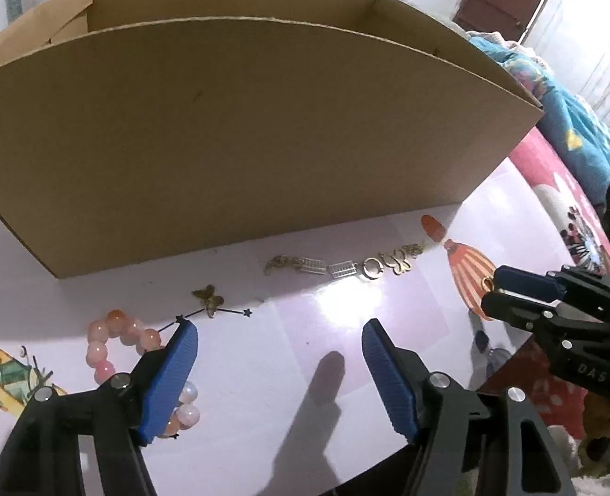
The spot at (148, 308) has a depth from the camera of 12 cm.
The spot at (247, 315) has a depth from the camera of 13 cm.
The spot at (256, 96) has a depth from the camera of 7 cm.
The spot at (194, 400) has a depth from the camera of 10 cm.
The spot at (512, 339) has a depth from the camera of 16 cm.
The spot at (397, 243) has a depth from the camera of 17 cm.
